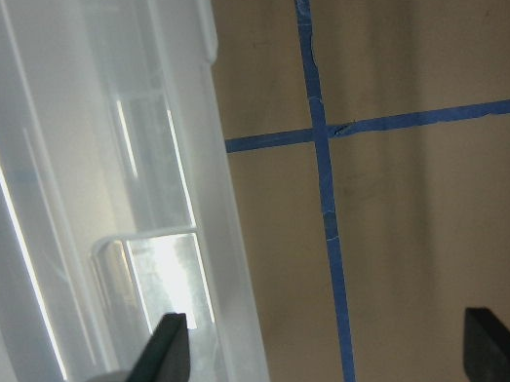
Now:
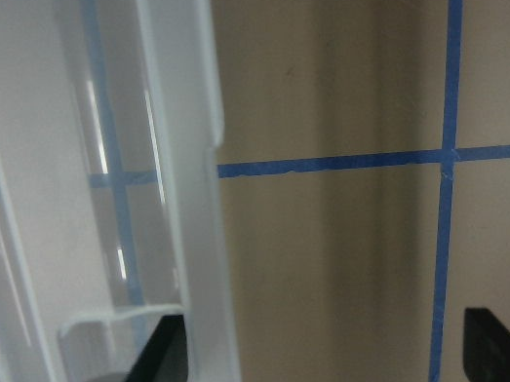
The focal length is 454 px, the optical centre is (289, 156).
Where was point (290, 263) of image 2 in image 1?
[485, 209]
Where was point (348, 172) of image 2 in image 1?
out of view
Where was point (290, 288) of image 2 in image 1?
[484, 235]
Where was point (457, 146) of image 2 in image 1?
out of view
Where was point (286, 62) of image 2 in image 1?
[485, 4]
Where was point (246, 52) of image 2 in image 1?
out of view
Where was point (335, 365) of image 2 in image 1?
out of view
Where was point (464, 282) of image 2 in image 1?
out of view
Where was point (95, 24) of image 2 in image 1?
out of view
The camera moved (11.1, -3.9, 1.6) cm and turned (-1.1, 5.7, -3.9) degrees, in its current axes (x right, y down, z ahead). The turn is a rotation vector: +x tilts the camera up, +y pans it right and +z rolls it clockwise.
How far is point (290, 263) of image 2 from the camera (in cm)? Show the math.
Same point in image 1: (485, 209)
Lens distortion: small
Without the rotation = (485, 209) rotated by (1.1, -5.7, 3.9) degrees = (430, 210)
Shift in x = 430 − 290 = 140 px
Pixels from centre = 430 − 289 = 141 px
Depth = (focal length × move right − pixels from centre × move ahead) ÷ shift = (454 × 11.1 − 141 × 1.6) ÷ 140 = (5039.4 − 225.6) ÷ 140 = 4813.8 ÷ 140 = 34.4 cm
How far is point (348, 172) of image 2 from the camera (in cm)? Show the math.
Same point in image 1: out of view, so can't triangulate
Depth by eye ≈ 32.9 cm
